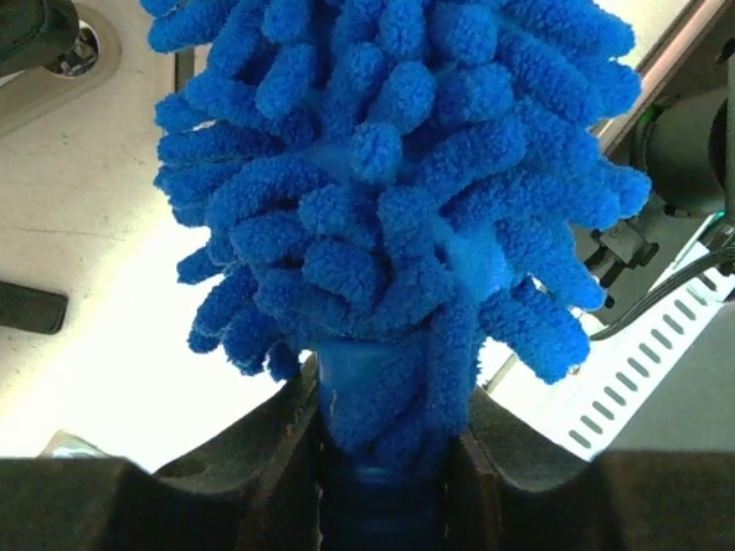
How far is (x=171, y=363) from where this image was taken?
303mm

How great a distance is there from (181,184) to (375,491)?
66 mm

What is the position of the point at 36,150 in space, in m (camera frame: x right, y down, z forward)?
(-0.159, -0.060, 0.282)

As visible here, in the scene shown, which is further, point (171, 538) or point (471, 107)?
point (471, 107)

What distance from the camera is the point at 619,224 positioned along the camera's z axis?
12.17 inches

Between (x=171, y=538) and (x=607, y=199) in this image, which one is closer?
(x=171, y=538)

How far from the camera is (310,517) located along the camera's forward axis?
0.093 meters

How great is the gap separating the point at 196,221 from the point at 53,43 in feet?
0.572

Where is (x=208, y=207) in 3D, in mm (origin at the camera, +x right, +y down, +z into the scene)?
(-28, -12, 103)

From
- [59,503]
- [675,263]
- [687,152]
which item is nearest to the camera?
[59,503]

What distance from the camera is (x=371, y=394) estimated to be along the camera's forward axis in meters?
0.098

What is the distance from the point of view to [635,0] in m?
0.309

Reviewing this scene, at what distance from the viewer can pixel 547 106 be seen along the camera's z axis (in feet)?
0.301

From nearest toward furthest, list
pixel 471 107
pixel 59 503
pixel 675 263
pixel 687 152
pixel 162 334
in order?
pixel 59 503 → pixel 471 107 → pixel 687 152 → pixel 162 334 → pixel 675 263

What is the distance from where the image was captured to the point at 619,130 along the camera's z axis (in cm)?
31.4

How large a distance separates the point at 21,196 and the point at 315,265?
0.826 feet

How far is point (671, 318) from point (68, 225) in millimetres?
334

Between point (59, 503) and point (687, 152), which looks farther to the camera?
point (687, 152)

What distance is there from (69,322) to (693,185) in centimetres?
31.9

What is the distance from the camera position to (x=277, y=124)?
0.097m

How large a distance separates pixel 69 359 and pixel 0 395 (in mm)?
39

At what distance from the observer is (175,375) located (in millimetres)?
304

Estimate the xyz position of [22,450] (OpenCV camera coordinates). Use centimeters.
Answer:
(-17.8, 9.0, 30.0)
